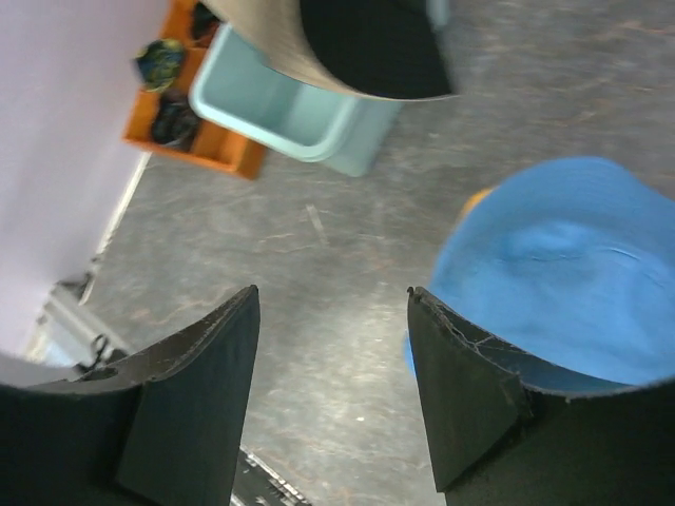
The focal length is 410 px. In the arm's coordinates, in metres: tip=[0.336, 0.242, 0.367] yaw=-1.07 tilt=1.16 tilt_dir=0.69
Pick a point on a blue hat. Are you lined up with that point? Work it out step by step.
Blue hat: pixel (559, 264)
Spot straight below the gripper: (462, 334)
Gap right in the image ≈ 0.084 m
Gap up in the image ≈ 0.027 m
Image right, in the arm's axes = (cos(yaw), sin(yaw)) = (cos(-1.07), sin(-1.07)) = (0.480, -0.877)
Image up, in the arm's axes = (-sin(yaw), cos(yaw)) = (0.877, 0.480)
Move = gap right × image right + gap up × image up = 0.084 × (0.480, -0.877) + 0.027 × (0.877, 0.480) = (0.064, -0.061) m
Goal = tip + move = (0.336, 0.242) + (0.064, -0.061) = (0.400, 0.181) m
Distance to move = √(0.064² + (-0.061)²) = 0.088 m
Lined up (within 0.02 m)? 0.088 ≥ 0.02, so no
